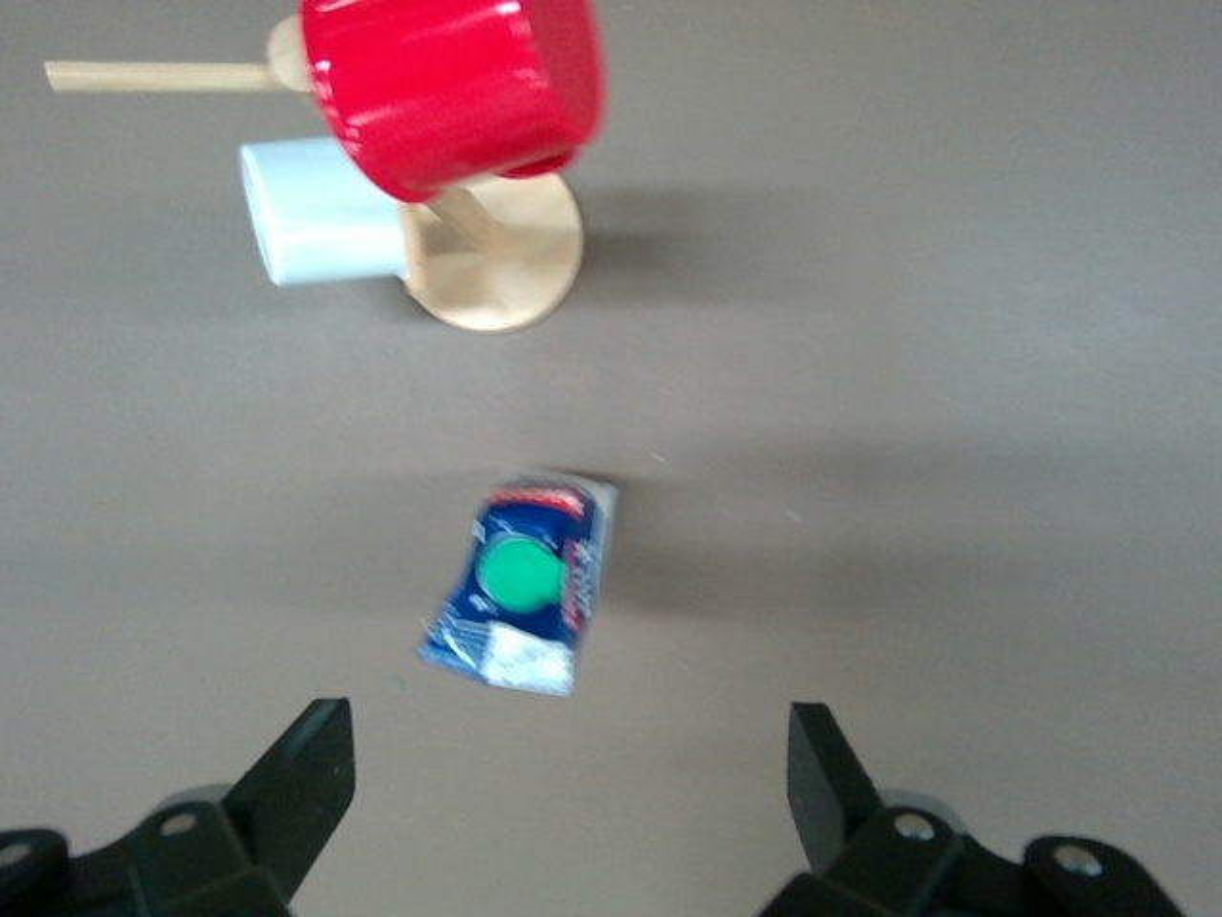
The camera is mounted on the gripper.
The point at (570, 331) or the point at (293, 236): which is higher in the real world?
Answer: the point at (293, 236)
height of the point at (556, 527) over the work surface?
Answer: 7.3 inches
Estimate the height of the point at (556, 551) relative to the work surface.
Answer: 7.6 inches
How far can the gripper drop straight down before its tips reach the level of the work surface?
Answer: 14.2 inches
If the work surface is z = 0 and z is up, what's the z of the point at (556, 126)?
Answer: 11.3 inches
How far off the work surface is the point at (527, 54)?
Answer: 12.1 inches
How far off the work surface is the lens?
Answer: 20.3 inches
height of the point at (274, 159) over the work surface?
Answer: 6.6 inches
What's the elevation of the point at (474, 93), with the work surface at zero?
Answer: 11.8 inches
